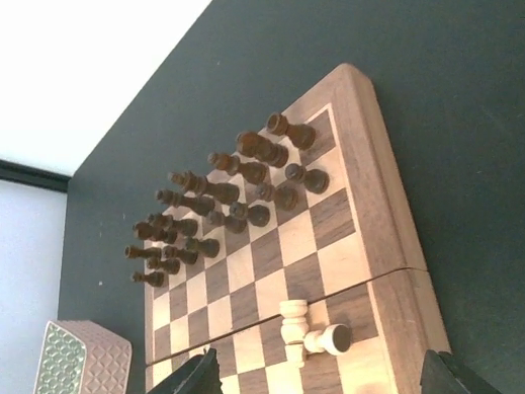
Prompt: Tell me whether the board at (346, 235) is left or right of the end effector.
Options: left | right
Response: right

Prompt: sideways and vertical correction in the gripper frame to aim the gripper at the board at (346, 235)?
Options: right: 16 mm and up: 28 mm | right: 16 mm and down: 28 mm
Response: right: 16 mm and down: 28 mm

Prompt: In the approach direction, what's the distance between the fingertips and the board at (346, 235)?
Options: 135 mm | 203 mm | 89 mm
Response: 135 mm

